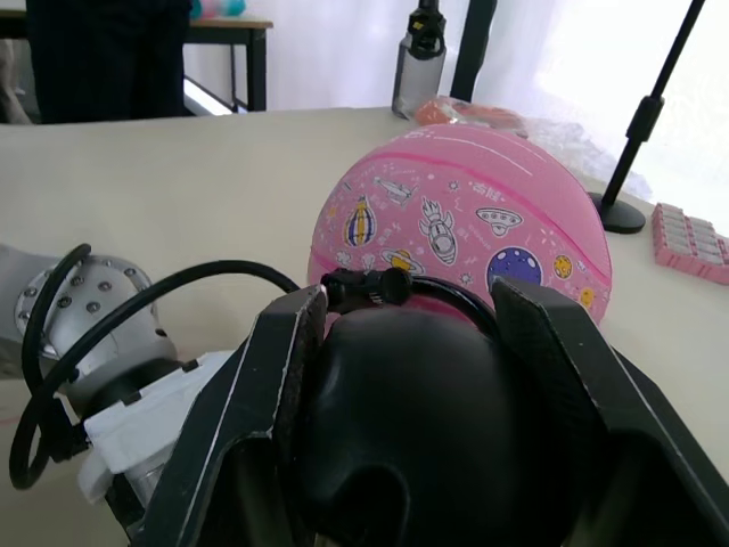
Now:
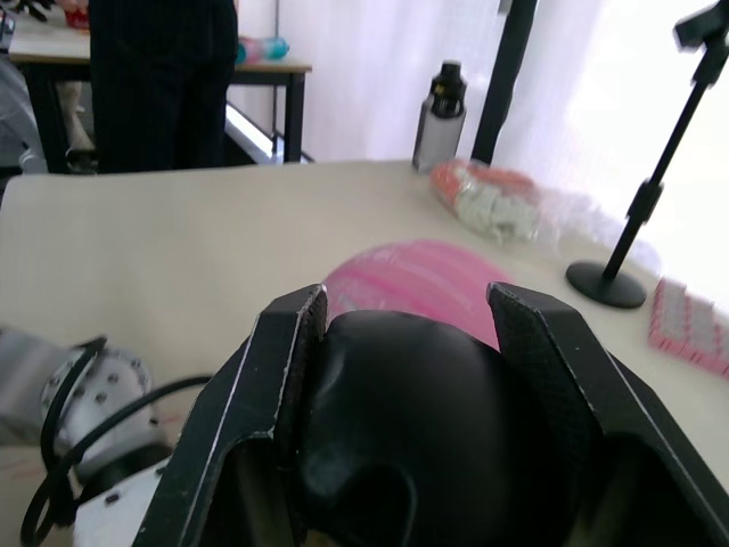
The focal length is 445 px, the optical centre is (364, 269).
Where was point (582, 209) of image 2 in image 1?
[574, 138]
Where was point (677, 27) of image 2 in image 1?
out of view
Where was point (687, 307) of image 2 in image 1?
[688, 226]
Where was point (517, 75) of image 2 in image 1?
[493, 16]
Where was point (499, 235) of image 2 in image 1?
hidden
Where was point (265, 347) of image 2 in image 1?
on the gripper
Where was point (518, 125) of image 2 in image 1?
[497, 67]
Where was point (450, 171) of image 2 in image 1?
[437, 108]
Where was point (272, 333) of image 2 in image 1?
on the gripper
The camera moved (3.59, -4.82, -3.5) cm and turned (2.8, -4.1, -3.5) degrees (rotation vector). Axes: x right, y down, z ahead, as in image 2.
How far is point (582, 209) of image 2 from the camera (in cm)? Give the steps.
Match in image 1: (574, 138)
Lens distortion: small
Without the rotation = (574, 138) rotated by (-2.8, 4.1, 3.5) degrees = (619, 171)
Disparity in y = 171 − 209 = -38 px
Pixels from centre = 171 − 269 = -98 px
Depth = (focal length × move down − pixels from centre × move ahead) / disparity = (445 × (-4.82) − (-98) × (-3.5)) / (-38) = (-2144.9 − 343) / (-38) = -2487.9 / (-38) = 65.5 cm
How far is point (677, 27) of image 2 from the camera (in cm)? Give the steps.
Match in image 1: out of view, so can't triangulate
Depth ≈ 48.0 cm
